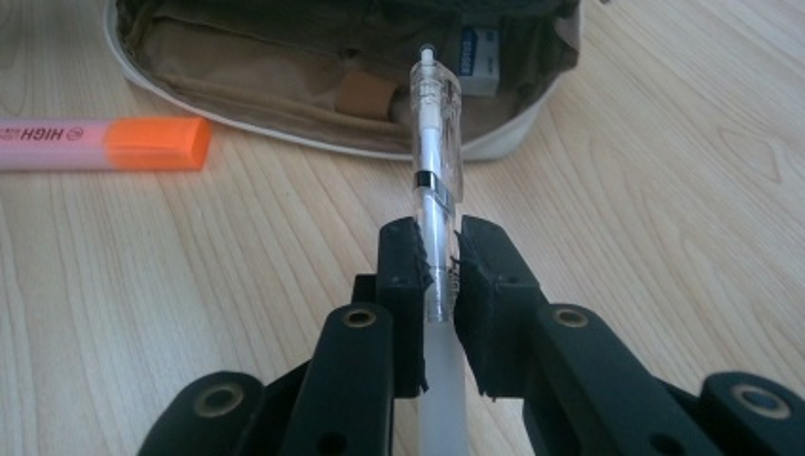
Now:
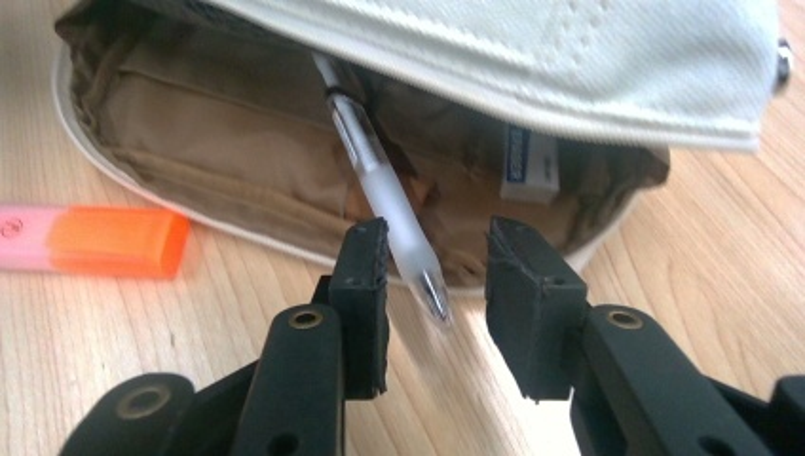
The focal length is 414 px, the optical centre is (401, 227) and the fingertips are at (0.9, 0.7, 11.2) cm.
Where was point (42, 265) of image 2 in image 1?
[98, 161]
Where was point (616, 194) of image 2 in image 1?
[543, 82]
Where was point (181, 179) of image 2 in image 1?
[205, 94]
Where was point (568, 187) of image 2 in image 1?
[508, 80]
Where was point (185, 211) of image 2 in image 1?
[208, 115]
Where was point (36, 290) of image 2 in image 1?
[93, 184]
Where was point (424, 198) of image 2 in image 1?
[392, 95]
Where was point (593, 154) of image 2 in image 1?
[529, 54]
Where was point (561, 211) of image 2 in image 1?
[504, 101]
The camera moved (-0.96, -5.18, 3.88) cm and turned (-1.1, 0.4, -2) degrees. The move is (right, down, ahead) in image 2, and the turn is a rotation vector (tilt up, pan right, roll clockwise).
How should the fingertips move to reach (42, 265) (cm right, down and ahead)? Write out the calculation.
Same point in image 1: (98, 161)
Lens distortion: small
With the camera's turn undone = (98, 161) rotated by (1.1, -0.4, 2) degrees = (95, 142)
Shift in y = 142 - 265 = -123 px
Pixels from centre = 142 - 227 = -85 px
Depth = (focal length × move down - pixels from centre × move ahead) / shift = (414 × (-5.18) - (-85) × 3.88) / (-123) = (-2144.52 - (-329.8)) / (-123) = -1814.72 / (-123) = 14.8 cm
Right of the camera ≈ -13.0 cm
Down from the camera ≈ 1.4 cm
From the fingertips = (right, down, depth) - fingertips = (-13.0, 1.4, 14.8) - (0.9, 0.7, 11.2) = (-13.9, 0.7, 3.6) cm
Between the fingers? no
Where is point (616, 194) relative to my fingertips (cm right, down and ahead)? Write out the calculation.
Same point in image 1: (543, 82)
Lens distortion: small
With the camera's turn undone = (543, 82) rotated by (1.1, -0.4, 2) degrees = (546, 78)
Shift in y = 78 - 194 = -116 px
Pixels from centre = 78 - 227 = -149 px
Depth = (focal length × move down - pixels from centre × move ahead) / shift = (414 × (-5.18) - (-149) × 3.88) / (-116) = (-2144.52 - (-578.12)) / (-116) = -1566.4 / (-116) = 13.5 cm
Right of the camera = (x - centre x) × depth / focal length = (616 - 401) × 13.5 / 414 = 7.0 cm
Down from the camera = (y - centre y) × depth / focal length = (194 - 227) × 13.5 / 414 = -1.1 cm
From the fingertips = (right, down, depth) - fingertips = (7.0, -1.1, 13.5) - (0.9, 0.7, 11.2) = (6.1, -1.8, 2.3) cm
Between the fingers? no
